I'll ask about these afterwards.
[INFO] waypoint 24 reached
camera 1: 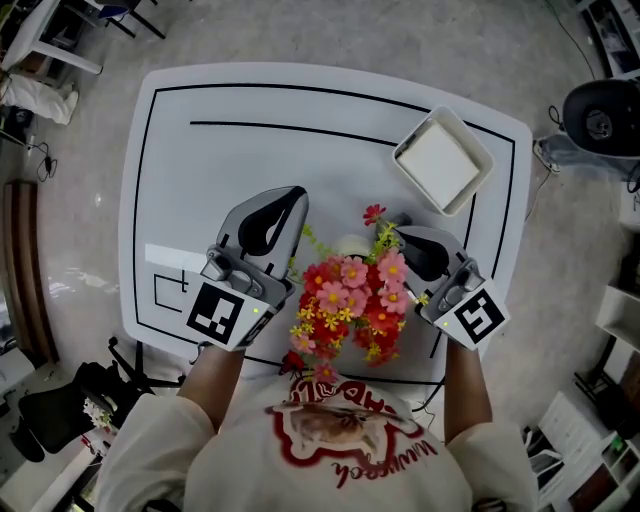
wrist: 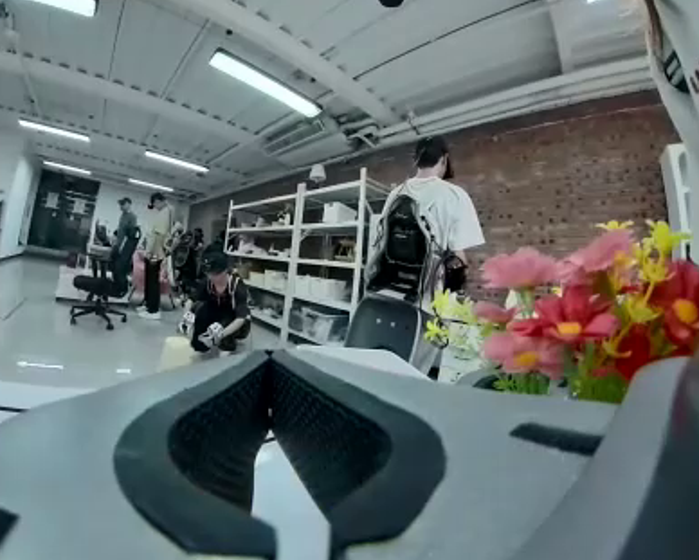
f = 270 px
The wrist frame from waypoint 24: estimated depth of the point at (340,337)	3.09 m
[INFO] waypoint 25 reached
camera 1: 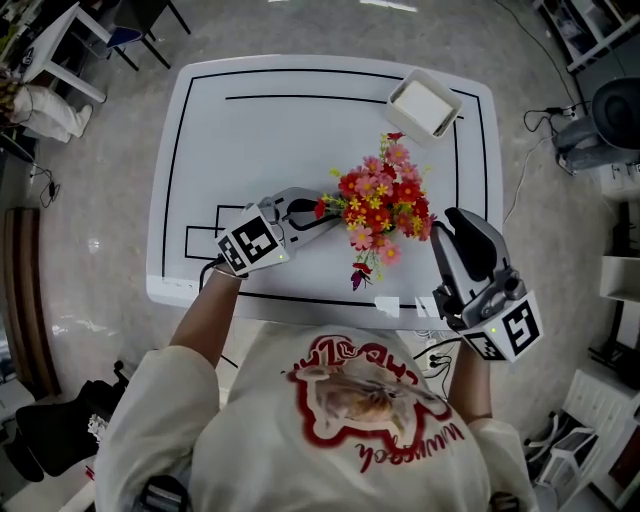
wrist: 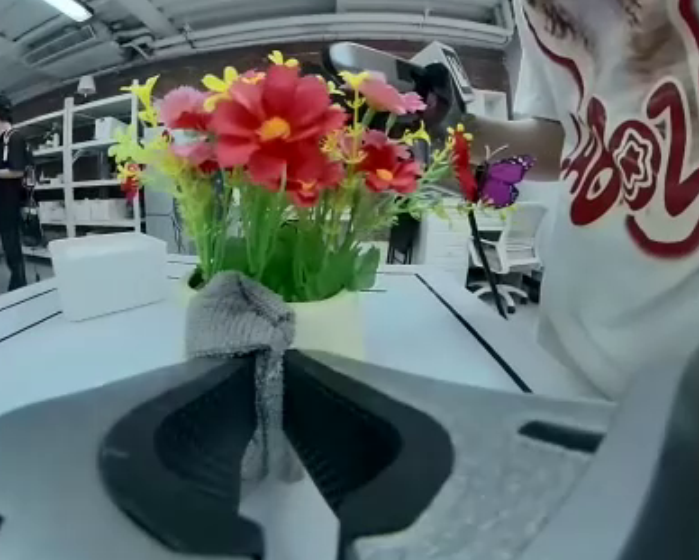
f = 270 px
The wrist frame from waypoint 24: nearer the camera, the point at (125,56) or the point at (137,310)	the point at (125,56)
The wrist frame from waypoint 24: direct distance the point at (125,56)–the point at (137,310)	3.14 m
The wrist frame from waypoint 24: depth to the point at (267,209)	4.24 m
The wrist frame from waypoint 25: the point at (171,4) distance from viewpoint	1.43 m
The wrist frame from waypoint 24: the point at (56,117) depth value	2.28 m
